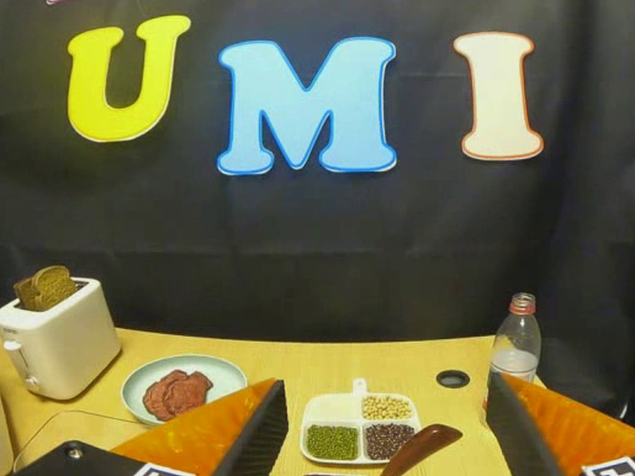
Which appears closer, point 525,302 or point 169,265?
point 525,302

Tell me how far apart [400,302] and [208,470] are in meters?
0.766

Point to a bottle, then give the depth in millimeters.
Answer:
[516, 345], 398 millimeters

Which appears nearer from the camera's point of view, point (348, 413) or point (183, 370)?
point (348, 413)

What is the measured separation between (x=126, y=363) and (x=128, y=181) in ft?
1.478

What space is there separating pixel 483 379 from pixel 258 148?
0.653 m

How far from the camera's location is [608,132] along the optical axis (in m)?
0.619

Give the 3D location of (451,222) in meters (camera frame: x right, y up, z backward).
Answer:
(0.272, 0.034, -0.774)

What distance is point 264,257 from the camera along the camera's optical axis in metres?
0.841

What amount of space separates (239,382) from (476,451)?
0.366m

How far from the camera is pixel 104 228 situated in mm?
861

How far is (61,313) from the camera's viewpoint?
20.54 inches

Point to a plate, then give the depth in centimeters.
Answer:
[138,390], 55.9 centimeters

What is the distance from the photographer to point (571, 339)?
2.267ft

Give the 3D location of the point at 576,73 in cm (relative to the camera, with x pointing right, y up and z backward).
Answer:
(55.3, 40.9, -66.1)

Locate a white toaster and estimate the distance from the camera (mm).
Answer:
(59, 345), 498 mm

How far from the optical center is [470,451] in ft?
1.301

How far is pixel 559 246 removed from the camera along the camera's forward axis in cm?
72.7

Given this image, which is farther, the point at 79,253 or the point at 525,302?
the point at 79,253

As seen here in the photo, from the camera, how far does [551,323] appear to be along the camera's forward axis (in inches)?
28.67
